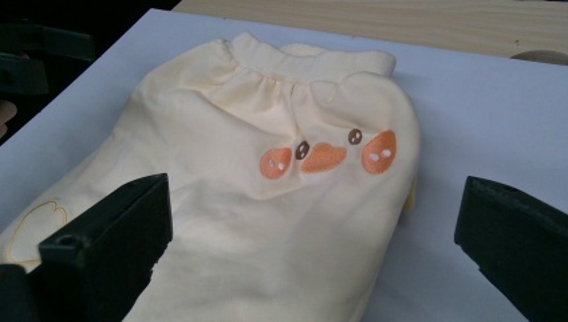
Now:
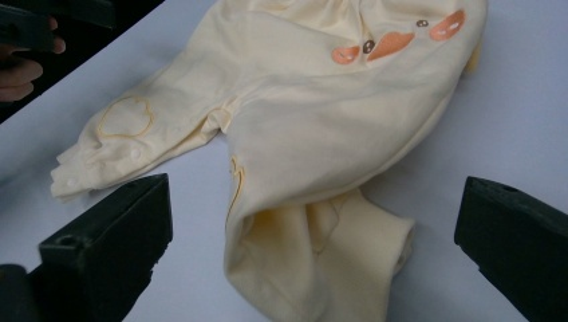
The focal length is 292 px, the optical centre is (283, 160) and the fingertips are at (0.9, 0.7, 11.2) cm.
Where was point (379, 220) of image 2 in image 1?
out of view
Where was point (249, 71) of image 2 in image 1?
[179, 170]
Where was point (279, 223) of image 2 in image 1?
out of view
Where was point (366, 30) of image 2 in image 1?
[299, 130]
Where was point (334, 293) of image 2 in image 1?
out of view
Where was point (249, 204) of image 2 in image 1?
out of view
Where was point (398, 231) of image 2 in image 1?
out of view
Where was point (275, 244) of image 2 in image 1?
out of view
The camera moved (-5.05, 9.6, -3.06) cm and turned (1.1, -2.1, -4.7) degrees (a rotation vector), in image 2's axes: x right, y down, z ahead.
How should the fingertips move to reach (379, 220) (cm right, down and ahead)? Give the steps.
Match in image 1: out of view, so can't triangulate
Depth: about 15.2 cm
Right of the camera = (x - centre x) * depth / focal length = (379 - 283) * 15.2 / 292 = 5.0 cm
Down from the camera = (y - centre y) * depth / focal length = (220 - 160) * 15.2 / 292 = 3.1 cm
From the fingertips = (right, down, depth) - fingertips = (5.0, 3.1, 15.2) - (0.9, 0.7, 11.2) = (4.1, 2.4, 4.0) cm
If I closed now, would that point be between the fingertips? no
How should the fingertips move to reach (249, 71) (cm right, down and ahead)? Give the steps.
Match in image 1: (179, 170)
Lens distortion: small
Without the rotation = (179, 170) rotated by (-1.1, 2.1, 4.7) degrees = (190, 167)
Shift in y = 167 - 71 = 96 px
Pixels from centre = 167 - 160 = 7 px
Depth = (focal length * move down - pixels from centre * move ahead) / shift = (292 * 9.6 - 7 * (-3.06)) / 96 = (2803.2 - (-21.42)) / 96 = 2824.62 / 96 = 29.4 cm
Right of the camera = (x - centre x) * depth / focal length = (249 - 283) * 29.4 / 292 = -3.4 cm
Down from the camera = (y - centre y) * depth / focal length = (71 - 160) * 29.4 / 292 = -9.0 cm
From the fingertips = (right, down, depth) - fingertips = (-3.4, -9.0, 29.4) - (0.9, 0.7, 11.2) = (-4.3, -9.7, 18.2) cm
If I closed now, would that point be between the fingertips? no
